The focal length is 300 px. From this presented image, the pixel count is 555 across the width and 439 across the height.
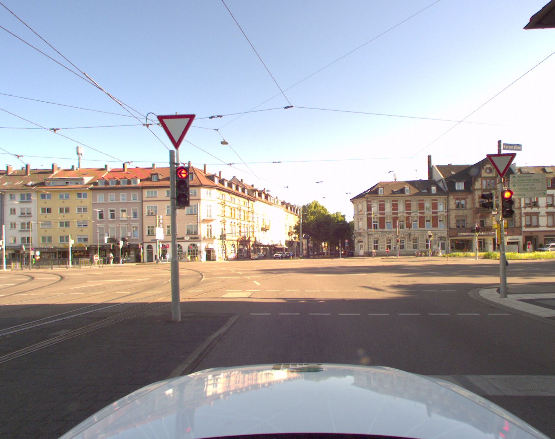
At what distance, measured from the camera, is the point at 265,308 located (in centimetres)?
745

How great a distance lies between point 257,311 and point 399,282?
26.3 ft

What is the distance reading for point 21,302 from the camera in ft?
30.5

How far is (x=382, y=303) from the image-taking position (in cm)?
790

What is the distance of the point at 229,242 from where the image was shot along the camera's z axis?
213ft

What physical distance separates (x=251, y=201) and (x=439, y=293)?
6804 cm

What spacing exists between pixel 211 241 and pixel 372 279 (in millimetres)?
48932

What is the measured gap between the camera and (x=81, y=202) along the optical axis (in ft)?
200

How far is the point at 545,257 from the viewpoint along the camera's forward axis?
26640 mm

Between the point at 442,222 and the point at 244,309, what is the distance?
58839 mm

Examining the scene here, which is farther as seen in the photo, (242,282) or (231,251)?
(231,251)

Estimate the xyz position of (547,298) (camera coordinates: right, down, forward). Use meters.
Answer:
(7.28, 2.08, 7.65)

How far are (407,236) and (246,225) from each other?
36.2 m

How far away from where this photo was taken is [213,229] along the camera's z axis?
60012 mm

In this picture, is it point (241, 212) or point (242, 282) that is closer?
point (242, 282)

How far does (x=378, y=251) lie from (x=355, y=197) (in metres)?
11.4

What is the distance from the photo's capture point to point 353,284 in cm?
1215

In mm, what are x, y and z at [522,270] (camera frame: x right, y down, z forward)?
(14478, 2941, 16970)

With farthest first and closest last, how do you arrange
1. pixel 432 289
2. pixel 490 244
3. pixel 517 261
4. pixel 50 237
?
1. pixel 50 237
2. pixel 490 244
3. pixel 517 261
4. pixel 432 289

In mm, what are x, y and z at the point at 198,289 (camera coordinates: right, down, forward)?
(-2932, 2571, 11289)

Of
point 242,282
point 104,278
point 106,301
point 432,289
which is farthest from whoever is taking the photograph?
point 104,278

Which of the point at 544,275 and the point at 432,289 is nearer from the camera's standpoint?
the point at 432,289

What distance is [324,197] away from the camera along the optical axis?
23890 millimetres
